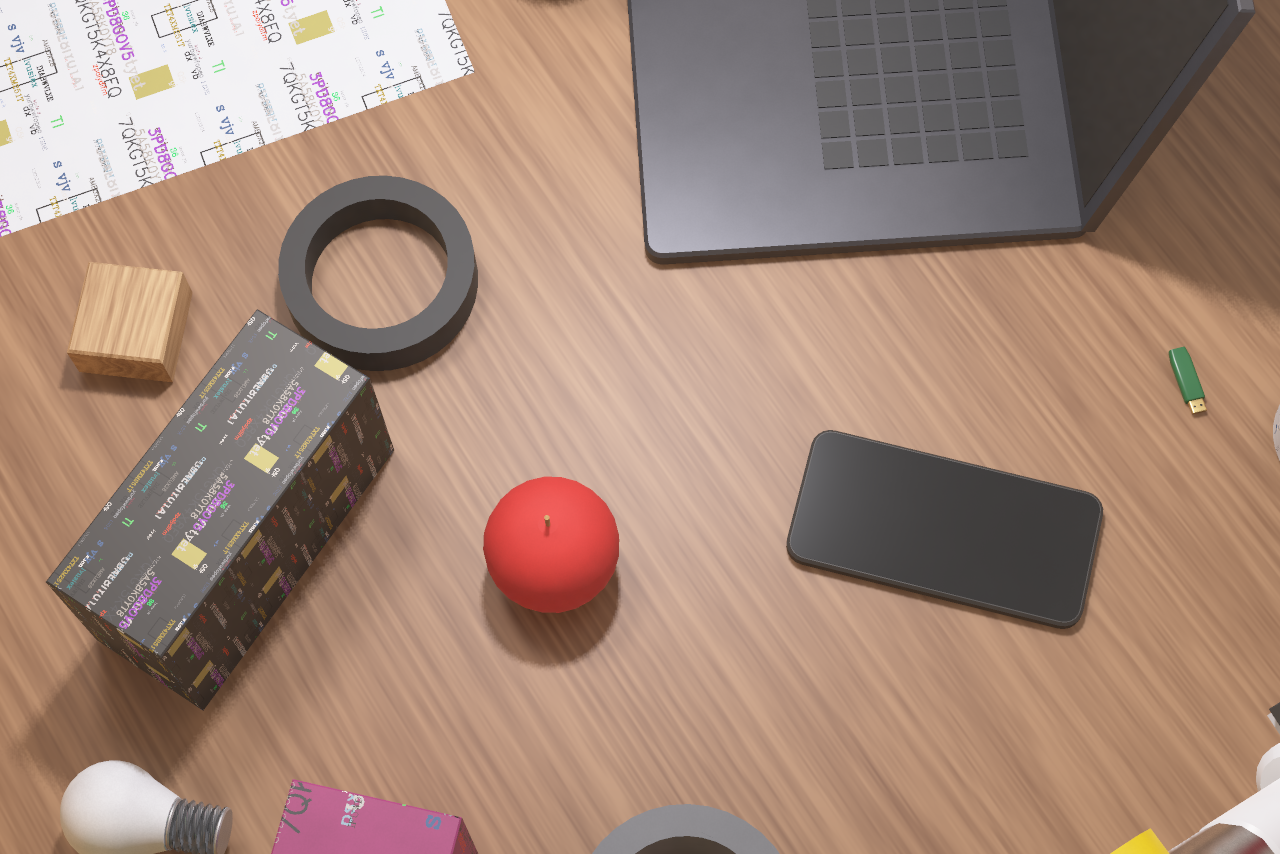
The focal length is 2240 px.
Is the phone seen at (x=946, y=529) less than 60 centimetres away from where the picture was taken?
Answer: no
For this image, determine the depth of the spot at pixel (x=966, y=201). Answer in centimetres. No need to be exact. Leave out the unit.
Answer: 120
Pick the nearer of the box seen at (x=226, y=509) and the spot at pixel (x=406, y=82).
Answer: box seen at (x=226, y=509)
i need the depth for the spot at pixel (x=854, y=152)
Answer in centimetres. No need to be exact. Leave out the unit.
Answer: 122
